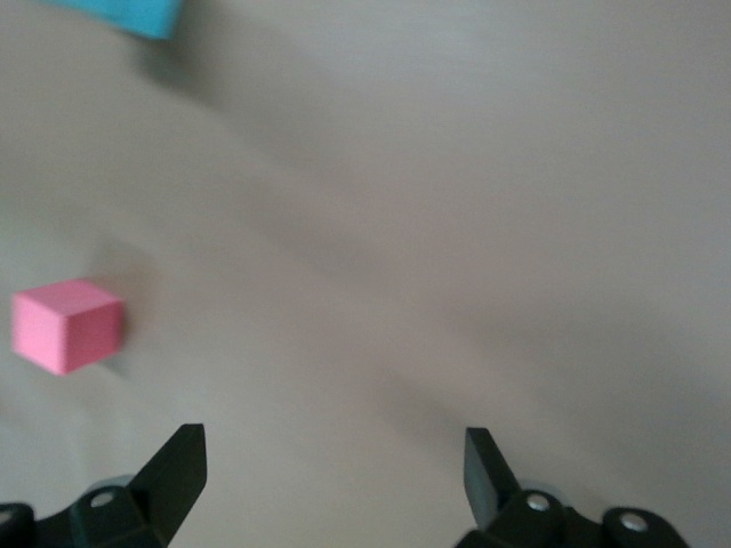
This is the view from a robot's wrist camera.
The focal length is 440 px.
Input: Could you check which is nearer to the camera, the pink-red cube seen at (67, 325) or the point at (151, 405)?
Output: The pink-red cube seen at (67, 325) is nearer.
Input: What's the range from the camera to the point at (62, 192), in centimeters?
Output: 42.5 centimeters.
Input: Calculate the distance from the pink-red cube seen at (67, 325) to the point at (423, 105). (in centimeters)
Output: Roughly 34.6 centimeters in a straight line.
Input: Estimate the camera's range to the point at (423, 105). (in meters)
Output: Looks like 0.286 meters.
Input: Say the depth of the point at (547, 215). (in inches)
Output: Its depth is about 10.8 inches.
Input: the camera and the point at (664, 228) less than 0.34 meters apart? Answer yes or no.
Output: Yes.
